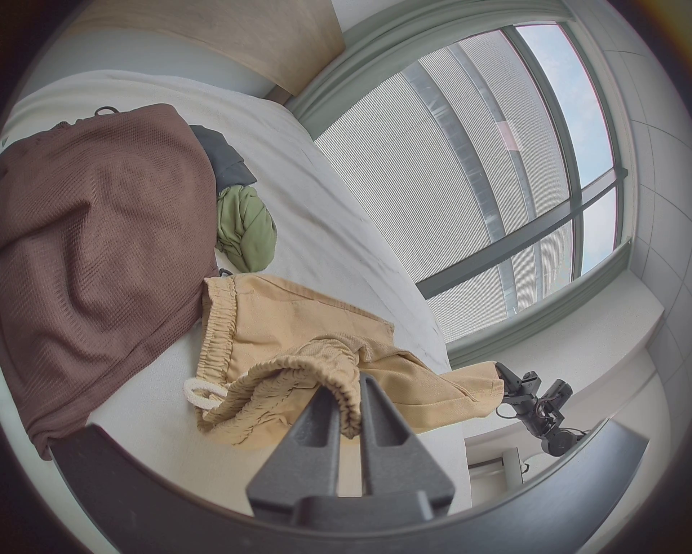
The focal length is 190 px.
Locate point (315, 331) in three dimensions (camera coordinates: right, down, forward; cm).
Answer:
(-4.6, 8.1, 27.5)

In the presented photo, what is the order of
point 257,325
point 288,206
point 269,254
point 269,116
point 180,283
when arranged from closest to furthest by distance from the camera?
point 180,283 < point 257,325 < point 269,254 < point 288,206 < point 269,116

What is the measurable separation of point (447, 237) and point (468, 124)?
78.2 centimetres

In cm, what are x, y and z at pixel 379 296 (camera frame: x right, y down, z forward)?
(10.9, 6.0, 59.4)

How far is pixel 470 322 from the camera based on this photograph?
1540mm

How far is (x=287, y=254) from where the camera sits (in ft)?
1.06

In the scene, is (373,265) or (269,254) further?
(373,265)

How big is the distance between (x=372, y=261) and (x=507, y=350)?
1976 millimetres

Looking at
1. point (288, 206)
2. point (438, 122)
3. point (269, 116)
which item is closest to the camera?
point (288, 206)

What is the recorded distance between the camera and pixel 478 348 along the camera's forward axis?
155.2 cm

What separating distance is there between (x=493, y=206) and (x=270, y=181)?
1.47 m

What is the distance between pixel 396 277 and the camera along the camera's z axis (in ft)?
3.05

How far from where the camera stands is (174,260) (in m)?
0.13

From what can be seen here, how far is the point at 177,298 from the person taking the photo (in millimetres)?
128

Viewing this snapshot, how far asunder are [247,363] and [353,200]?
90.5 cm

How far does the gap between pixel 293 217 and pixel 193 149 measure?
9.45 inches

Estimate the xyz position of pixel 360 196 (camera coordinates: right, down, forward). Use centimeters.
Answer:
(9.3, -52.8, 114.9)

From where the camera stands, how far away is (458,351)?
160.3 centimetres

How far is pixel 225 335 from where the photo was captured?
151mm

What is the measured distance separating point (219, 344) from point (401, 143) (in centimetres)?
125.1

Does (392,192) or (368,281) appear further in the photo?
(392,192)

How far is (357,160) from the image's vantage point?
1.02 metres

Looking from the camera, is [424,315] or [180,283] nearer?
[180,283]
